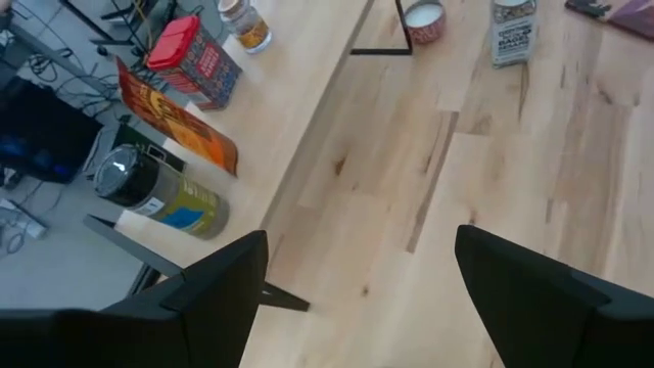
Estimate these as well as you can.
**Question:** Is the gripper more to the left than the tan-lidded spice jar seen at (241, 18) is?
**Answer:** nope

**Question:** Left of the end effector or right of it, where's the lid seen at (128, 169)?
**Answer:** left

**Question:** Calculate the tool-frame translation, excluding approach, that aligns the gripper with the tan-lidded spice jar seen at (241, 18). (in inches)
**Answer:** left by 4.4 in; up by 4.3 in

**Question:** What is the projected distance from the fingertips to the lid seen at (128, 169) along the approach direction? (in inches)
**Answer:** 5.0 in

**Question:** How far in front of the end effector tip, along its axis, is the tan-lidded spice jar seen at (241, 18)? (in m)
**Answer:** 0.325 m

